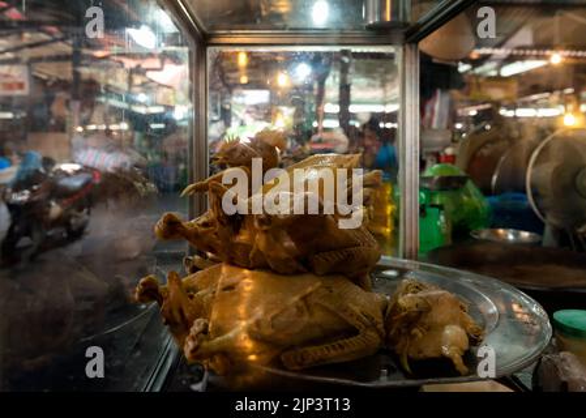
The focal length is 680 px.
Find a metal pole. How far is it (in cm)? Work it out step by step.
Location: (410, 153)
Endpoints: (407, 257), (410, 43)
Size in the image = sqrt((410 - 407)^2 + (257 - 43)^2) = 214 px
Real size: about 40.3 cm
Depth = focal length * real size / size in the image = 680 * 40.3 / 214 = 128.1 cm
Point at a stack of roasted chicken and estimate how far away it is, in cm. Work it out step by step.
Location: (295, 274)
Endpoints: (159, 222), (475, 342)
Size in the image = sqrt((475 - 159)^2 + (342 - 222)^2) = 338 px
Real size: about 41.0 cm
Depth = focal length * real size / size in the image = 680 * 41.0 / 338 = 82.5 cm
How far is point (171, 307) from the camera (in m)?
0.826
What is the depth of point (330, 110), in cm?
134.5
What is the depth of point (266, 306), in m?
0.793
